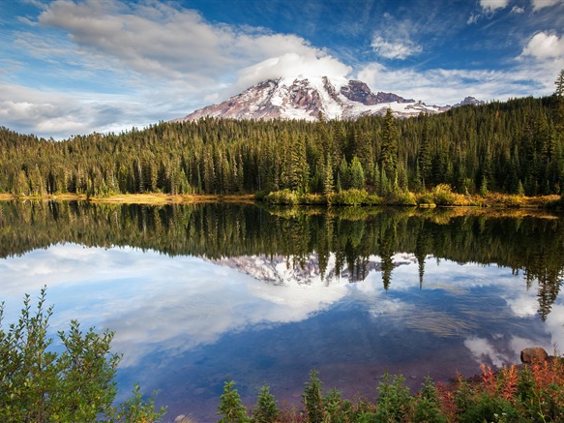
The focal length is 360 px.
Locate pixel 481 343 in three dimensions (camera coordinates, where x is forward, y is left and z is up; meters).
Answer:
(16.51, -9.32, -6.16)

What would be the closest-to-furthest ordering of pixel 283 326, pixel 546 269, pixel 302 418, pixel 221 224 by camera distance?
pixel 302 418
pixel 283 326
pixel 546 269
pixel 221 224

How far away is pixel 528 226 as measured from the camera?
172ft

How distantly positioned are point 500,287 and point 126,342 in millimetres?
24203

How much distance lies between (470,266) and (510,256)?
19.7ft

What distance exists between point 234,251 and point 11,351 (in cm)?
3369

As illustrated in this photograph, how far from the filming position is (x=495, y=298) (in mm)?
22805

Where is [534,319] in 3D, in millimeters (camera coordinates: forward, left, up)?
(18934, -13668, -5878)

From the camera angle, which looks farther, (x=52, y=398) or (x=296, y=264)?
(x=296, y=264)

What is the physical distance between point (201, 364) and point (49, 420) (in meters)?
9.62

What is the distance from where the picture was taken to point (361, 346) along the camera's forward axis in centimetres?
1671

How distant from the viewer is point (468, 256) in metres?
35.2

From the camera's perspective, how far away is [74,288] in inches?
1094

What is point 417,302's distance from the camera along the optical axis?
22563 millimetres

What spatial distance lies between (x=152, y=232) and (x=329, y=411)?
52199 millimetres

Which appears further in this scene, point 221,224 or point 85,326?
point 221,224

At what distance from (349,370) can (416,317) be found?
23.3ft

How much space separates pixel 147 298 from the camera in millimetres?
25298

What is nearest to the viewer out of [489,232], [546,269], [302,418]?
[302,418]

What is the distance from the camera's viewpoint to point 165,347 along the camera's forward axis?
17531mm

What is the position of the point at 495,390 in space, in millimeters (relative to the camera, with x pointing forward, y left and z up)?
(8405, -5105, -4278)

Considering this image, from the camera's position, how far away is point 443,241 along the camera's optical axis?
42341 millimetres

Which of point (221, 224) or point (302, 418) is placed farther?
point (221, 224)
